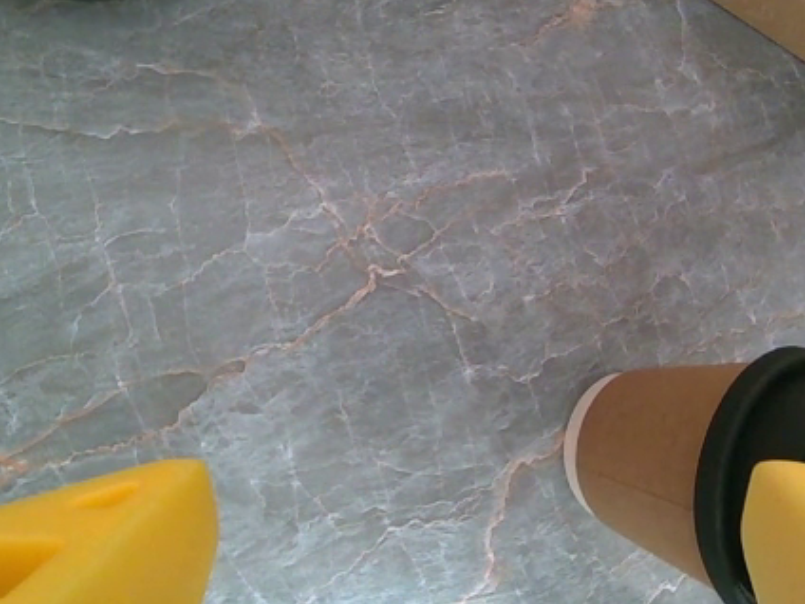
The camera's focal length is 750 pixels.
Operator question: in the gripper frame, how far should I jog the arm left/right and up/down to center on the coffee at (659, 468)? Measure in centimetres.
right by 5.7 cm and down by 10.2 cm
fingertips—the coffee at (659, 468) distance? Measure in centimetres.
16.0 cm
